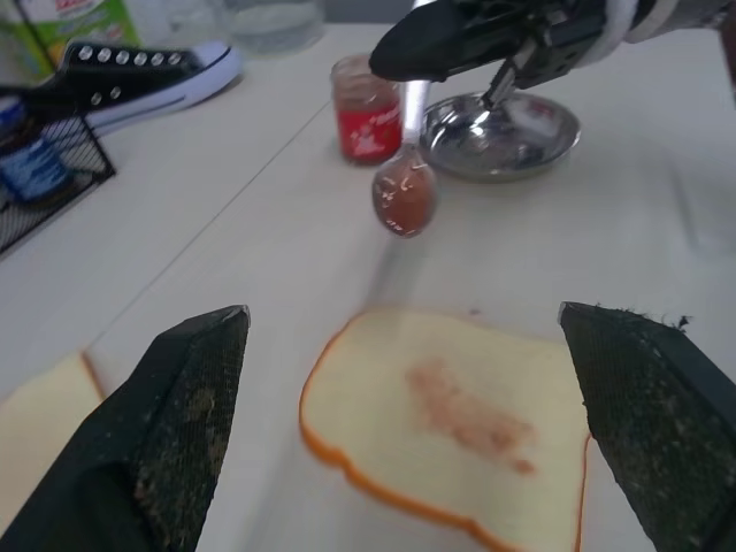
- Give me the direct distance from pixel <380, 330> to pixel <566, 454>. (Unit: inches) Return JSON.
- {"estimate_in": 4.4}
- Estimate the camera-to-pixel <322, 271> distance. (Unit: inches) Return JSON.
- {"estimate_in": 12.3}
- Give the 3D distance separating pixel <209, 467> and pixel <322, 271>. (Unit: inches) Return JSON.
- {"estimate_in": 9.5}
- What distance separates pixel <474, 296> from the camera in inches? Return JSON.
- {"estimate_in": 11.1}
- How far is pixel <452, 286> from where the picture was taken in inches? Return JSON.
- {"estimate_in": 11.4}
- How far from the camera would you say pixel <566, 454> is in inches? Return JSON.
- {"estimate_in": 7.8}
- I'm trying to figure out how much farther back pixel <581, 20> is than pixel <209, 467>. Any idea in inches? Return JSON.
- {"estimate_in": 4.6}
